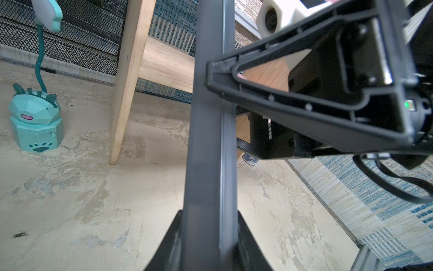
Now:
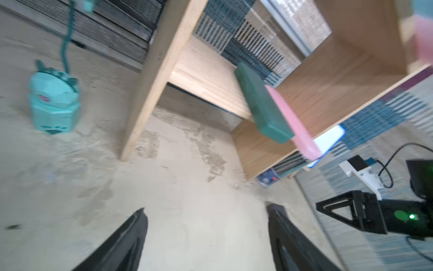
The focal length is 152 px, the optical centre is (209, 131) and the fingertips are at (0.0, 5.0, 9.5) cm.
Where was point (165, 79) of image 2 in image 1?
[135, 75]
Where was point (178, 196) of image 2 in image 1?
[171, 185]
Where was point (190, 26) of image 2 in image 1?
[146, 26]
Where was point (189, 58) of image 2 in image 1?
[154, 57]
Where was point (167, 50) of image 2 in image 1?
[132, 51]
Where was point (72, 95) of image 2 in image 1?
[53, 111]
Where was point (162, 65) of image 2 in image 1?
[130, 63]
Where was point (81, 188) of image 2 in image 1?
[78, 193]
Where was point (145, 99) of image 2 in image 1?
[122, 97]
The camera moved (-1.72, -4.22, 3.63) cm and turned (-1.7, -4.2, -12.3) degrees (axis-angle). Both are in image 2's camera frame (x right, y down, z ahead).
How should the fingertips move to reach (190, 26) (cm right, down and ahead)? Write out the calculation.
Match in image 1: (146, 26)
Lens distortion: small
Corrected for the turn = (146, 26) rotated by (1.7, 4.2, 12.3) degrees = (181, 12)
Shift in y = 12 - 26 = -14 px
Pixels from centre = 12 - 131 = -119 px
Depth = (focal length * move down - pixels from centre * move ahead) / shift = (152 * (-4.22) - (-119) * 3.63) / (-14) = (-641.44 - (-431.97)) / (-14) = -209.47 / (-14) = 15.0 cm
Right of the camera ~ -1.9 cm
Down from the camera ~ -9.8 cm
From the fingertips = (right, down, depth) - fingertips = (-1.9, -9.8, 15.0) - (0.0, 5.0, 9.5) = (-1.9, -14.8, 5.5) cm
If I closed now, would that point be between the fingertips? no
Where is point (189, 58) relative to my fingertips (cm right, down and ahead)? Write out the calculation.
Match in image 1: (154, 57)
Lens distortion: small, but non-square pixels can throw off triangulation
Depth ~ 23.6 cm
Right of the camera ~ -3.1 cm
Down from the camera ~ -10.7 cm
From the fingertips = (right, down, depth) - fingertips = (-3.1, -10.7, 23.6) - (0.0, 5.0, 9.5) = (-3.1, -15.7, 14.1) cm
If I closed now, would that point be between the fingertips? no
